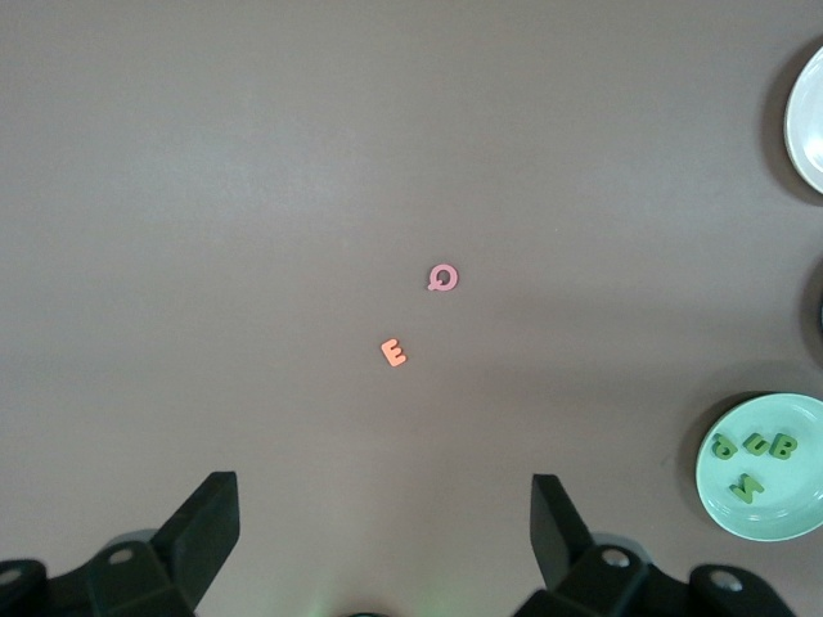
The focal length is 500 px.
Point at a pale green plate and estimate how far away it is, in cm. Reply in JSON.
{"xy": [781, 513], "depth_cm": 64.3}
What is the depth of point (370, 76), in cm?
57.5
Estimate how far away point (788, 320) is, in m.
0.615
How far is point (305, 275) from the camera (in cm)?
61.4
